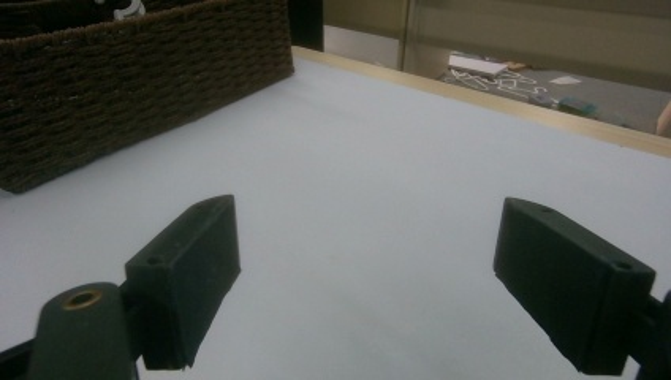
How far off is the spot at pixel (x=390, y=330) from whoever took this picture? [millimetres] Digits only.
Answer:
205
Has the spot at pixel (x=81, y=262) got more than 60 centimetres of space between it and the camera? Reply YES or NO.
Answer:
NO
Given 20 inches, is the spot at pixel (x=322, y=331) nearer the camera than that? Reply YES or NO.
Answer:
YES
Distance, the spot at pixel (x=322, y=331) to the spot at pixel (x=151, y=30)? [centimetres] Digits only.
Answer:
33.5
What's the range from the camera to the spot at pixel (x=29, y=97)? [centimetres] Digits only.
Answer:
29.4
